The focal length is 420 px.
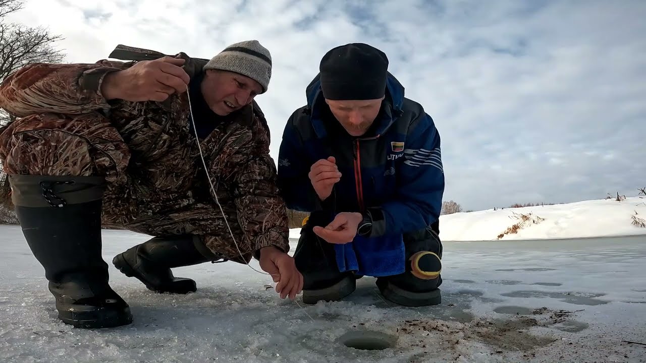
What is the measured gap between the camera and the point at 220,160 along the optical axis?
1803mm

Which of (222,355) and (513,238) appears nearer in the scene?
(222,355)

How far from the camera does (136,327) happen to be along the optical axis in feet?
4.07

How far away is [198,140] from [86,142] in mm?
393

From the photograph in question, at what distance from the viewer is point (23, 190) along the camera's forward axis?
1312 millimetres

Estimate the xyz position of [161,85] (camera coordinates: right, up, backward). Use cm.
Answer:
(-50, 30, -129)

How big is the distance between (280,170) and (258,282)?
63 centimetres

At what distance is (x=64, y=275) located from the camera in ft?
4.18

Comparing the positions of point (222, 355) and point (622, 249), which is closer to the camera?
point (222, 355)

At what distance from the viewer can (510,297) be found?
1.71 m

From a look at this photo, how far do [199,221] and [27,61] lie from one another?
1481 cm

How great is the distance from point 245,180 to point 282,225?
0.27 m

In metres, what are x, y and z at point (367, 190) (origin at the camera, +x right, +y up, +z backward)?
(0.20, -0.04, -1.85)

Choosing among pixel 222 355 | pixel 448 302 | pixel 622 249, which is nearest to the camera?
pixel 222 355

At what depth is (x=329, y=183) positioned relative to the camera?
1611 mm

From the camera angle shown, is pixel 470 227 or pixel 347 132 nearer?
pixel 347 132

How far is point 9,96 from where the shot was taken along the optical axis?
1368mm

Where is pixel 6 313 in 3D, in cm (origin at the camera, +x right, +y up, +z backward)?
(-98, -41, -129)

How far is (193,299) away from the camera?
1.67 metres

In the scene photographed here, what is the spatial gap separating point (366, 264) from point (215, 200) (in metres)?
0.74

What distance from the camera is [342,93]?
1.62m

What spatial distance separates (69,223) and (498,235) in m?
7.06

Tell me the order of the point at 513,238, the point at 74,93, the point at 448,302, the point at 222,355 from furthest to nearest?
1. the point at 513,238
2. the point at 448,302
3. the point at 74,93
4. the point at 222,355
